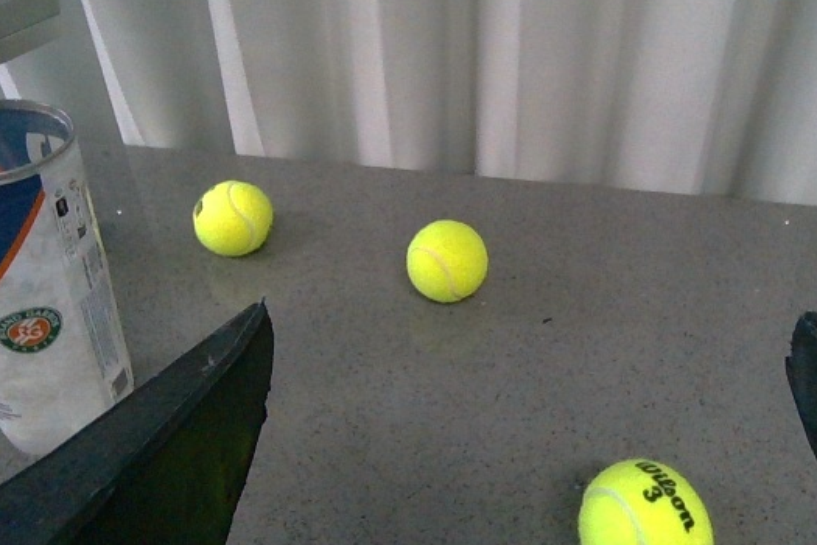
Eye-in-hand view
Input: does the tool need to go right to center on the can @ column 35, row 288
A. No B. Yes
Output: A. No
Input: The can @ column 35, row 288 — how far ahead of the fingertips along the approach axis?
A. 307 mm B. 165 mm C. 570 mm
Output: B. 165 mm
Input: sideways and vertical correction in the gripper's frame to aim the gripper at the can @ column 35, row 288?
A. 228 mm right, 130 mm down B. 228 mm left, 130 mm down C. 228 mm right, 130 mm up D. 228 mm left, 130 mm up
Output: B. 228 mm left, 130 mm down
